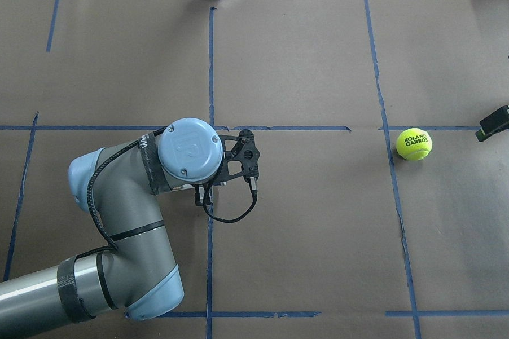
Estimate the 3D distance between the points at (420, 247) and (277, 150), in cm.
35.3
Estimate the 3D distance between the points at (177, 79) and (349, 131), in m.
0.418
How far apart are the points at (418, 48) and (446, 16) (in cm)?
14.1
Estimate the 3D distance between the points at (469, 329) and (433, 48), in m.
0.653
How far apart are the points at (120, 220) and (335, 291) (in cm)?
48.4
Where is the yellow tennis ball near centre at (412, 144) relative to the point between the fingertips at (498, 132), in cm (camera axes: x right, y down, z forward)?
-15.2, 1.9, 4.0
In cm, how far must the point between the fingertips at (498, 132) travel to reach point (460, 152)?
11.0
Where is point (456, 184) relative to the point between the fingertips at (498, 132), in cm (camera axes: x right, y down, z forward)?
-4.0, 10.3, 7.3
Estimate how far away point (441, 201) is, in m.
0.839
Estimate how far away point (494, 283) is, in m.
0.785
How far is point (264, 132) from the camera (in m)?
0.893
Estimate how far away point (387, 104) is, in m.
0.925
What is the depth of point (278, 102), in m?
0.927
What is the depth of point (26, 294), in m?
0.466
